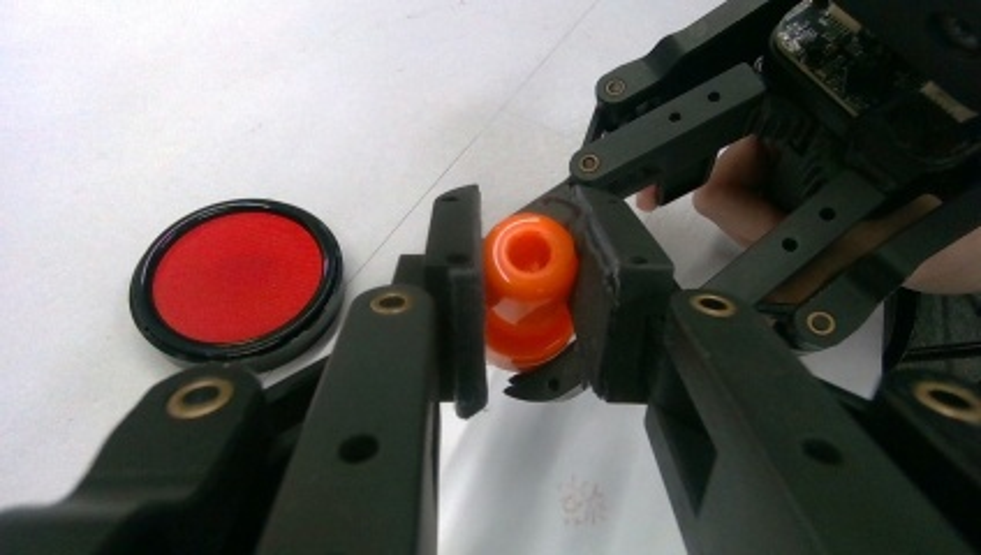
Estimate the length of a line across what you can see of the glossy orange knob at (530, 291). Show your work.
Physical size ≈ 3.2 cm
Opposite edges: (530, 213), (530, 368)
Apparent size = 368 − 213 = 155 px
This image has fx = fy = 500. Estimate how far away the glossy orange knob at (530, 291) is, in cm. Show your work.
Distance = focal length × physical size ÷ apparent size = 500 × 3.2 ÷ 155 = 10.3 cm
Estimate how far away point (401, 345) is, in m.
0.07
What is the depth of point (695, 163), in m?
0.13
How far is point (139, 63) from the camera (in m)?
0.25
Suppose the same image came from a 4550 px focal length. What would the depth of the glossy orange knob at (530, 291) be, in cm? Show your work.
Distance = focal length × physical size ÷ apparent size = 4550 × 3.2 ÷ 155 = 93.9 cm
